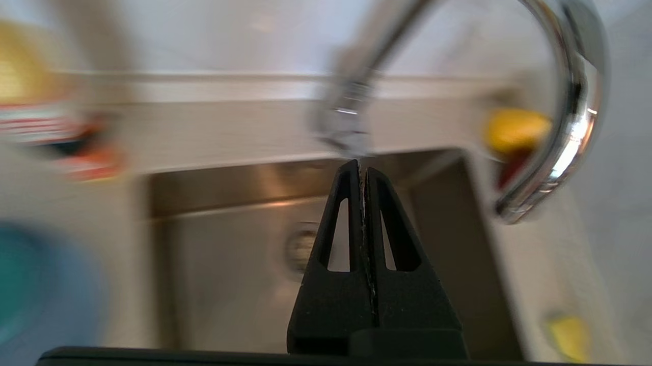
**Question:** Could you estimate how far the spot at pixel (613, 339) is from the camera? Tell me briefly.
**Answer:** Depth: 50.7 cm.

**Question:** Let me know how far beyond the spot at pixel (94, 314) the spot at pixel (247, 181) sits along the viewing direction. Tell me briefly.
**Answer:** Roughly 19.8 cm farther from the camera.

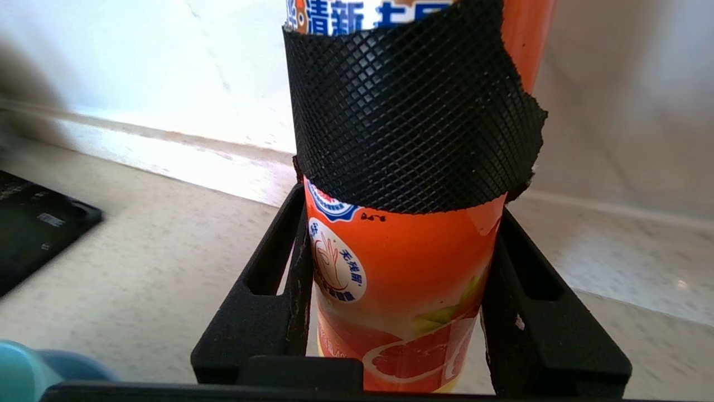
**Question:** Could you estimate how far the spot at pixel (616, 121) is from the camera? Tell me briefly.
**Answer:** Depth: 13.3 cm.

**Question:** Let me know how far beyond the spot at pixel (608, 116) the spot at pixel (33, 185) sits along the viewing direction. Tell me briefly.
**Answer:** Roughly 21.2 cm farther from the camera.

